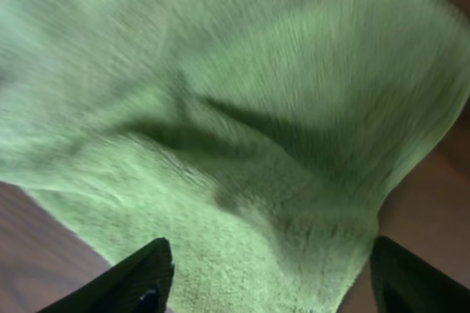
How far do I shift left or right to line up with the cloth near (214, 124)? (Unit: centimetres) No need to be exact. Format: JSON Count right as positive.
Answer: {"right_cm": -3}
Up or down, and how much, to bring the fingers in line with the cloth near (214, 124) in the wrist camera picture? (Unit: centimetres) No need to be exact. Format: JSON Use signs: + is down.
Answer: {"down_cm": -2}
